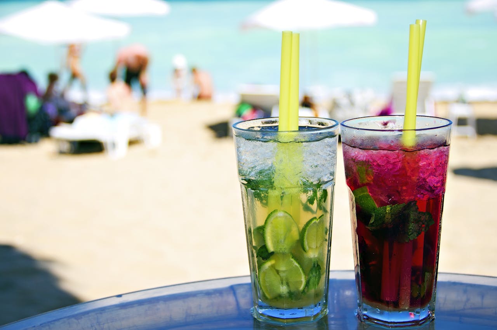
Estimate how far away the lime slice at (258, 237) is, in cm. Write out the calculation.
Endpoints: (258, 226), (259, 246)
Real size ≈ 4.3 cm
Size in pixels = sqrt((259 - 258)^2 + (246 - 226)^2) = 20 px
Focal length ≈ 530 px
Depth = focal length * real size / size in pixels = 530 * 4.3 / 20 = 114.0 cm
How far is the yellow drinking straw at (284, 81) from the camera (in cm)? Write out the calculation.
Endpoints: (286, 31), (283, 130)
Real size ≈ 19.6 cm
Size in pixels = sqrt((286 - 283)^2 + (130 - 31)^2) = 99 px
Depth = focal length * real size / size in pixels = 530 * 19.6 / 99 = 104.9 cm
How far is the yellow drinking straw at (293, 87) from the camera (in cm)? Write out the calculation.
Endpoints: (296, 33), (293, 131)
Real size ≈ 19.4 cm
Size in pixels = sqrt((296 - 293)^2 + (131 - 33)^2) = 98 px
Depth = focal length * real size / size in pixels = 530 * 19.4 / 98 = 104.9 cm
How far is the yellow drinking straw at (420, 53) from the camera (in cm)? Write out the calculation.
Endpoints: (418, 19), (418, 91)
Real size ≈ 13.7 cm
Size in pixels = 91 - 19 = 72 px
Depth = focal length * real size / size in pixels = 530 * 13.7 / 72 = 100.8 cm
